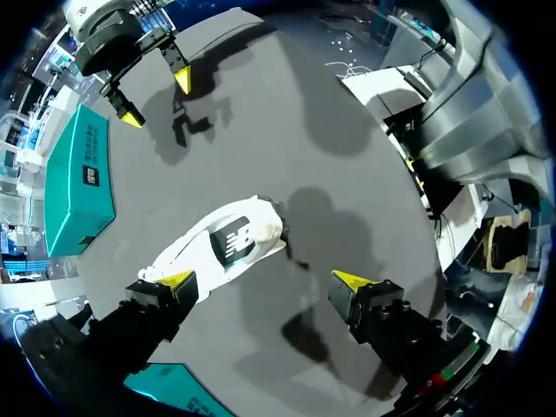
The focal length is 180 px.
Could you check if the point at (321, 192) is closer to the camera than 7 inches? (yes/no)
Answer: No.
What's the length of the vector from the point at (324, 129) to the point at (203, 99)?
Answer: ~10.5 inches.
Taking the point at (268, 216) as the closer one, how much farther is the point at (330, 60)?
Answer: ~37.7 inches.
Estimate the distance from the camera to the point at (293, 353).
Answer: ~10.5 inches.
What's the z-distance of the point at (203, 99) from the camera?
Answer: ~13.3 inches.
